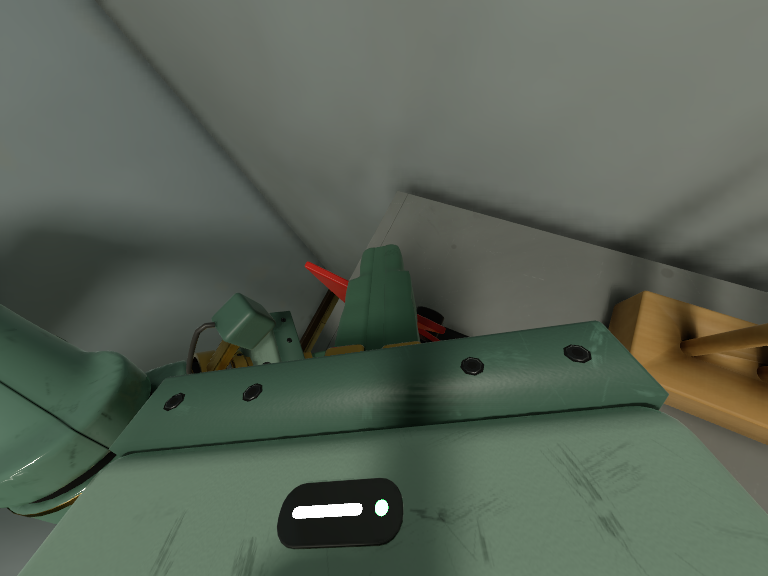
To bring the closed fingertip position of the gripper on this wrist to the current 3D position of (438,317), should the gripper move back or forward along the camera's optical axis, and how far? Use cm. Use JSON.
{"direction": "forward", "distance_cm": 4.4}

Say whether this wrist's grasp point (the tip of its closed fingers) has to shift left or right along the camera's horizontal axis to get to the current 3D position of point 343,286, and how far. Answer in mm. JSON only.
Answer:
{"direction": "left", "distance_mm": 22}

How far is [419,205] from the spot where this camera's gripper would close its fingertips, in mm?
271

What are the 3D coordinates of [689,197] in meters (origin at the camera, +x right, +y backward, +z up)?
(0.284, -0.256, 0.084)

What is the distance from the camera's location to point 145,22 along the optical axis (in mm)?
363

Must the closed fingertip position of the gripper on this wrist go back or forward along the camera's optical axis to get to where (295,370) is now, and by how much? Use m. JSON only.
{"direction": "back", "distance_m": 0.085}

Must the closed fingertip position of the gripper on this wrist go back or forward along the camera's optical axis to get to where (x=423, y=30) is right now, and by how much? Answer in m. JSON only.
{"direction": "forward", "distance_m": 0.079}

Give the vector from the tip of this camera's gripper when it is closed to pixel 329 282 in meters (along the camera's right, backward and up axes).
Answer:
(-0.031, -0.003, -0.011)

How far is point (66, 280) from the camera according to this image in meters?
0.442

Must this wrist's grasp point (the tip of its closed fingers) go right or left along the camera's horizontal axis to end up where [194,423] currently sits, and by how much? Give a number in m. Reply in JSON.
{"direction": "left", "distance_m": 0.042}

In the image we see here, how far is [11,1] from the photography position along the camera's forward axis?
0.315 metres

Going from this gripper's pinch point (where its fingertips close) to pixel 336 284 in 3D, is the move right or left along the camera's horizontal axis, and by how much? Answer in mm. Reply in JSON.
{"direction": "left", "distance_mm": 26}

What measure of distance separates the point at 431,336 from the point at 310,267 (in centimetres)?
9.0

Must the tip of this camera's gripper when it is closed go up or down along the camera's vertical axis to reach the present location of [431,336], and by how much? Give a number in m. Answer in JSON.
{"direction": "down", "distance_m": 0.047}

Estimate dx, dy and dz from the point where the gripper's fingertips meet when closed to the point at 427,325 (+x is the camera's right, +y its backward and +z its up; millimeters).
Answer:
(23, 5, -34)

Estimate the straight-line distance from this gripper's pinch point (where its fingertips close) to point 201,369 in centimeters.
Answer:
14.7

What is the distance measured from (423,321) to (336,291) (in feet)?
0.189

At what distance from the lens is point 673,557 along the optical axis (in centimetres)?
3.1

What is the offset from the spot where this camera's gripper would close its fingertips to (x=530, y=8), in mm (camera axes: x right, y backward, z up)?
(101, -39, 179)
